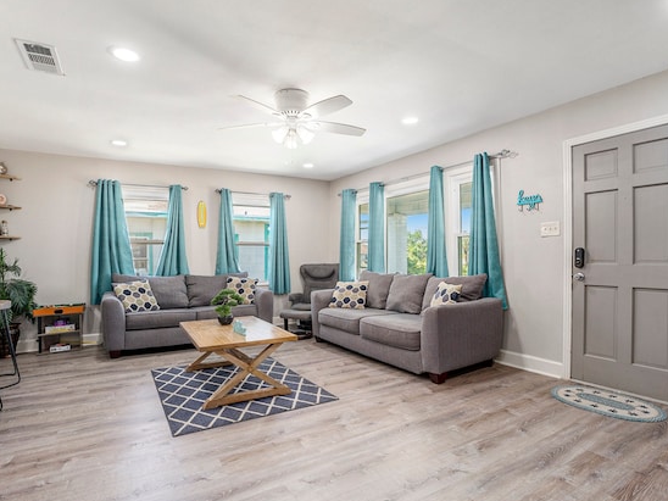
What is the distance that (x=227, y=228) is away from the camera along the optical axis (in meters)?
5.82

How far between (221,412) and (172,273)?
316 centimetres

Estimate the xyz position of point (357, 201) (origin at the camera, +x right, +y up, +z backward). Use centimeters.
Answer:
(38, 80, -628)

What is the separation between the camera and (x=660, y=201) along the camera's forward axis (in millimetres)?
2933

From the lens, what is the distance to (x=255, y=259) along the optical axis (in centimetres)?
633

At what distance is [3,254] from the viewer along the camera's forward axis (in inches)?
175

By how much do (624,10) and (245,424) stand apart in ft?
11.1

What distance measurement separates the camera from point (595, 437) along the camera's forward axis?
2394 millimetres

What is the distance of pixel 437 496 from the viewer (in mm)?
1808

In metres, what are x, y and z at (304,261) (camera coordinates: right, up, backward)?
(-0.52, -0.19, -6.64)

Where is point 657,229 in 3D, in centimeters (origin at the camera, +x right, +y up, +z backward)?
(246, 16, -294)

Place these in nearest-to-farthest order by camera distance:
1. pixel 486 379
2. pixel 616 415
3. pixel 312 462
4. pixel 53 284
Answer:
pixel 312 462 < pixel 616 415 < pixel 486 379 < pixel 53 284

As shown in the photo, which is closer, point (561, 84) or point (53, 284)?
point (561, 84)

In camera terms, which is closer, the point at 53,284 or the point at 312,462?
the point at 312,462

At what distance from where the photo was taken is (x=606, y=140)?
3.22 m

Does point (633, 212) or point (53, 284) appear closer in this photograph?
point (633, 212)

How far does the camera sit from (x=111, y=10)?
210 centimetres

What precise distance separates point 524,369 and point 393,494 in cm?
250

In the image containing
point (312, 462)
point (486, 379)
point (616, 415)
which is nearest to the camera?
point (312, 462)

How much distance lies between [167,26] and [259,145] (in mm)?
2435

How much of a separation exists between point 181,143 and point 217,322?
2.21 m

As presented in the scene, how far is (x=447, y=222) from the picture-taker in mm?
4646

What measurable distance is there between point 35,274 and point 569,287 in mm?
6062
